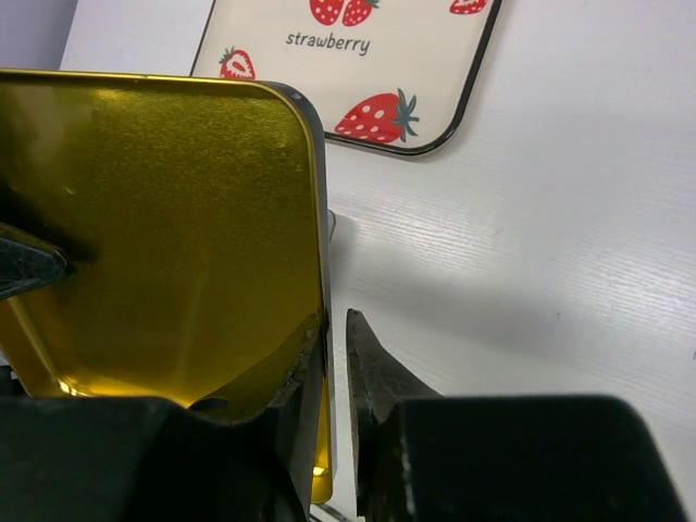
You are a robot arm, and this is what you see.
Q1. How long would a straight line from the point at (74, 37) to the point at (594, 139) be?
1: 1200mm
2: 783mm
A1. 2

Q2. Please tell me whether the point at (594, 139) or the point at (177, 17) is farther from the camera.
1: the point at (594, 139)
2: the point at (177, 17)
A2. 2

Q3. Tell me how far into the scene the point at (661, 313) sits, measured from the camera.
1: 193mm
2: 307mm
3: 121mm
4: 76mm
A3. 2

